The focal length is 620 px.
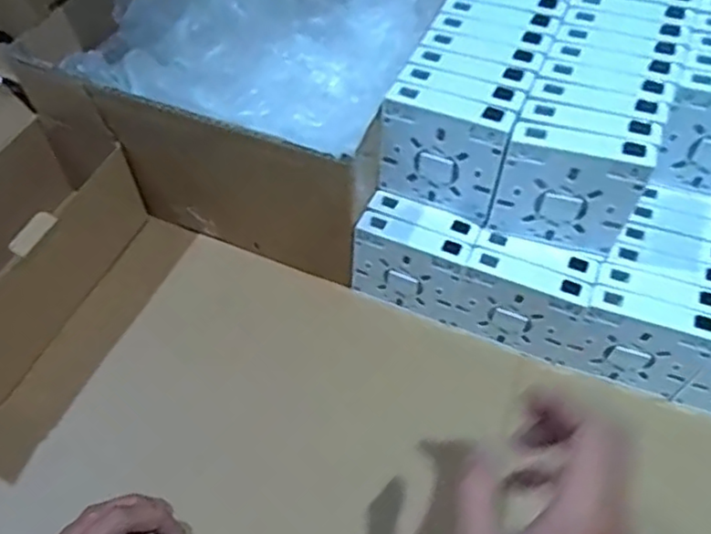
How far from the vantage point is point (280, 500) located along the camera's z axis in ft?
1.45

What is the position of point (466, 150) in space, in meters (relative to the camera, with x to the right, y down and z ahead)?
(0.074, -0.078, 0.433)

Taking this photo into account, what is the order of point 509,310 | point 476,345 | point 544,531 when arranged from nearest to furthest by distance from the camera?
point 544,531
point 509,310
point 476,345

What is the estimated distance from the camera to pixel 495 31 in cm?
46.9

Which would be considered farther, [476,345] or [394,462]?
[476,345]

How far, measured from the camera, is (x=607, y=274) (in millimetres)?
455

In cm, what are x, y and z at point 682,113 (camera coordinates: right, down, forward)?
(22.5, -10.5, 45.6)

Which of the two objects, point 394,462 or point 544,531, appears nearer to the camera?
point 544,531

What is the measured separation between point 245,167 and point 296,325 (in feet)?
0.45

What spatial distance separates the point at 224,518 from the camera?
1.413 feet

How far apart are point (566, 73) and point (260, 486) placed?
0.36 m

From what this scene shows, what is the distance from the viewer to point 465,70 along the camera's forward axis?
0.45m

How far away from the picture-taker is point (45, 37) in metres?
0.52

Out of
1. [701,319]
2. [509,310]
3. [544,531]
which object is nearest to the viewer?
[544,531]

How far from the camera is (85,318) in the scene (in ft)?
1.72

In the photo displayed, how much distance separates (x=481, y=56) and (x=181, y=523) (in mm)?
387

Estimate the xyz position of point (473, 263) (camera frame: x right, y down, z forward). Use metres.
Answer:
(0.084, -0.002, 0.461)

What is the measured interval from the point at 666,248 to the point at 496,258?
0.405 feet

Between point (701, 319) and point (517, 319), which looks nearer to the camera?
point (701, 319)

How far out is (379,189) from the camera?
0.49 m

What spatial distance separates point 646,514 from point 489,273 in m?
0.19

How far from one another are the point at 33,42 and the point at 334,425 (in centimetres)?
40.2

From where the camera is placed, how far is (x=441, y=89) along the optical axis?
0.43 meters
